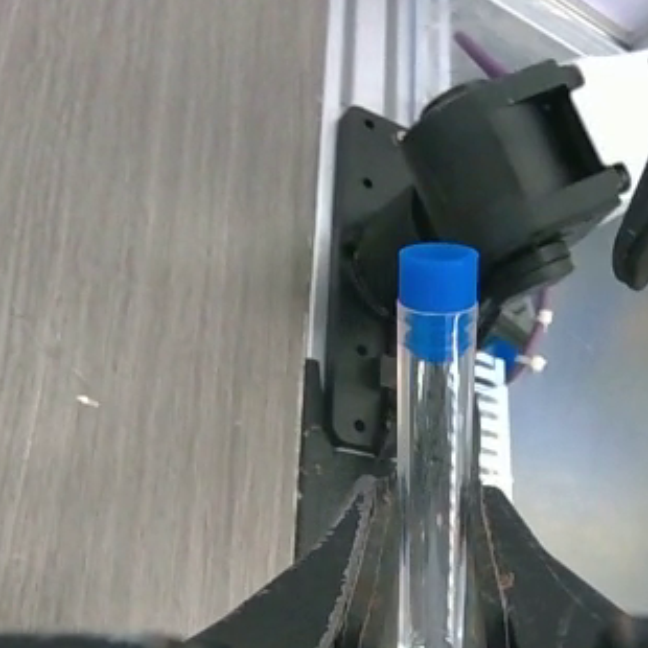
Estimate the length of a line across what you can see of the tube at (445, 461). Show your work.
Real size ≈ 1.2 cm
Endpoints: (398, 460), (471, 463)
Size in pixels = √((471 - 398)² + (463 - 460)²) = 73 px
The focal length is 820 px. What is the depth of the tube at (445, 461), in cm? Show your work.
Depth = focal length · real size / size in pixels = 820 · 1.2 / 73 = 13.5 cm
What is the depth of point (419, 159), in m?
0.337
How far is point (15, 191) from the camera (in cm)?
34.1
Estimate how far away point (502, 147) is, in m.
0.324
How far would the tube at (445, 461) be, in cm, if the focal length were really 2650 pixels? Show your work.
Depth = focal length · real size / size in pixels = 2650 · 1.2 / 73 = 43.6 cm
